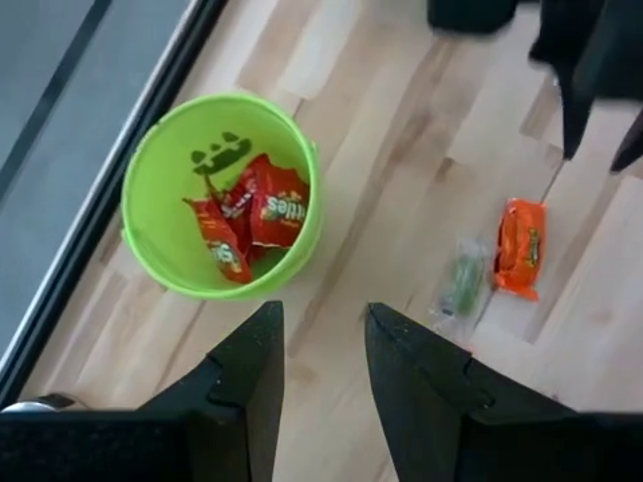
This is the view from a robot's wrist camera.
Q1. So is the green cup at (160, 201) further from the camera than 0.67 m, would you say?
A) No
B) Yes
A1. A

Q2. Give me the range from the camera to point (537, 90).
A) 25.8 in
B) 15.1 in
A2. B

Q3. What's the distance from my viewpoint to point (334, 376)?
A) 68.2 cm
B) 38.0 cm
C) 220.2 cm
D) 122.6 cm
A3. B

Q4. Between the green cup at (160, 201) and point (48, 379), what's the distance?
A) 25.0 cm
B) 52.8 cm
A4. A

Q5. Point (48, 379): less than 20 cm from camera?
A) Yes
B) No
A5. B

